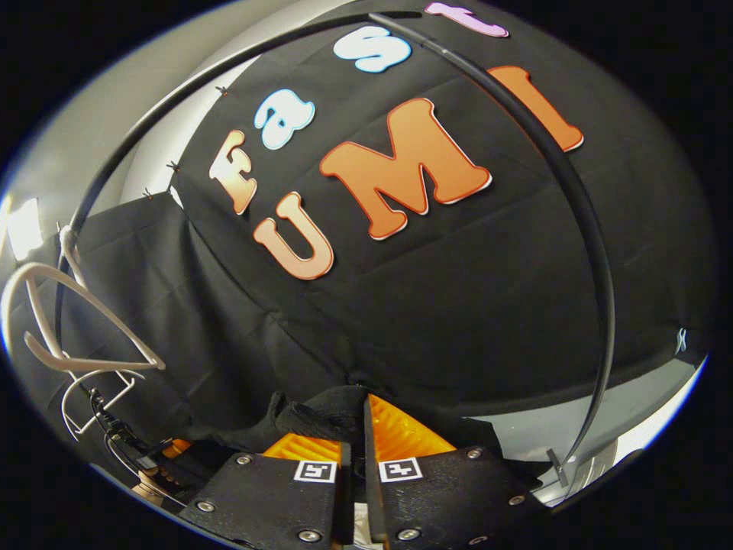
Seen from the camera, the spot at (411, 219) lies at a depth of 25.5 in.
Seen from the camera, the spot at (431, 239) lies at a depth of 25.7 in.
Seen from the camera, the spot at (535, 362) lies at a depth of 27.1 in.
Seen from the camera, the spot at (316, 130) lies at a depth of 24.6 in.
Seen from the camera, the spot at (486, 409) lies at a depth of 37.0 in.
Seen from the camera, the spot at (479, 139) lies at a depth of 18.4 in.
